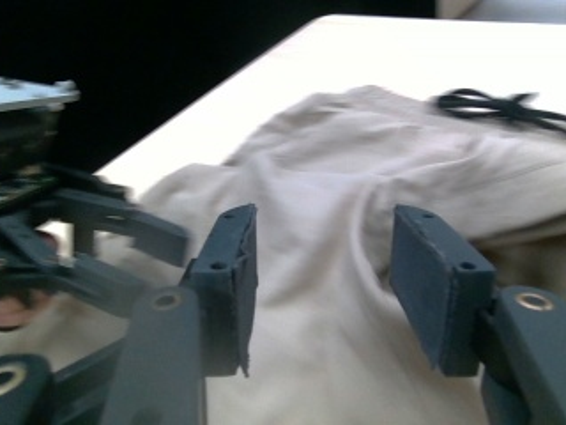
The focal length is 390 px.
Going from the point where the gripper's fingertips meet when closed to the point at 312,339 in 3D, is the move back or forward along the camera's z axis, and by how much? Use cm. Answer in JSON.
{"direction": "forward", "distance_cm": 11.1}

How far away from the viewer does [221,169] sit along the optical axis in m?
0.341

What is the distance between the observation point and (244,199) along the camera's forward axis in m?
0.307

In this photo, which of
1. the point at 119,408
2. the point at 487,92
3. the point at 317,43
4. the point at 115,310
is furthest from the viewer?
the point at 317,43

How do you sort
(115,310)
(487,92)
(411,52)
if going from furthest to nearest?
(411,52) → (487,92) → (115,310)

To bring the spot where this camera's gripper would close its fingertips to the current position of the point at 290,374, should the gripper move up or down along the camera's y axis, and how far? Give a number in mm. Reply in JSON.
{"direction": "down", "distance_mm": 85}

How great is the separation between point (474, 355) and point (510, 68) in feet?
1.203

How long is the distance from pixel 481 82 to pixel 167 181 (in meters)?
0.306

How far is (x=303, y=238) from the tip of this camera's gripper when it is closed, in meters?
0.136

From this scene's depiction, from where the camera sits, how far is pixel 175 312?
0.207ft

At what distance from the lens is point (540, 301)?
0.064 metres

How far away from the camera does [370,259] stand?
23.7cm

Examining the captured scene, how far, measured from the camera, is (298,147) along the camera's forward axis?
0.341 metres

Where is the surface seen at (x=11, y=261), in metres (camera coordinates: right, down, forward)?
(-0.131, 0.023, 0.187)

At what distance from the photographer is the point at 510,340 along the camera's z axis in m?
0.060

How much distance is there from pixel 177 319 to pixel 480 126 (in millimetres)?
296

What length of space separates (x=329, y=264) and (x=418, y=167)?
9.9 cm

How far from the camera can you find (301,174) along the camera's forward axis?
308mm

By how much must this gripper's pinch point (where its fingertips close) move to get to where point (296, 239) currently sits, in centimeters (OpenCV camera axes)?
(-0.3, 1.1, 13.8)

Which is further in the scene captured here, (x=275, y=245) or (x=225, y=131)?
(x=225, y=131)

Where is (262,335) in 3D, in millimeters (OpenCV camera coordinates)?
(-12, 75, 236)

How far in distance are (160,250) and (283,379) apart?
0.351 ft

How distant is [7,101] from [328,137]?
0.737ft

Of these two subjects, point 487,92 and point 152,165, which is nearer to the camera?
point 487,92

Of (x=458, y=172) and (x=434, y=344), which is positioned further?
(x=458, y=172)

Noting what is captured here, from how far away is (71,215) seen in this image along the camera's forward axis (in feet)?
0.781

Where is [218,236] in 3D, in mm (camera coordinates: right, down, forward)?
(-14, 5, 85)
